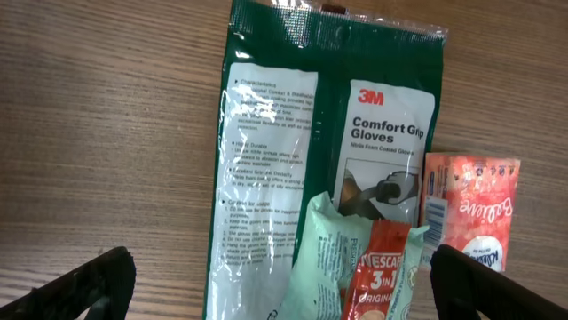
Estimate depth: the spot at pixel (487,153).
19.9 centimetres
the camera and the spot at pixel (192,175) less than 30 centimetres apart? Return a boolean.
True
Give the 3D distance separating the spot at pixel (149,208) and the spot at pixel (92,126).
5.7 centimetres
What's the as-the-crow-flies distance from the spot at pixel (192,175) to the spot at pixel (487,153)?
20.0 centimetres
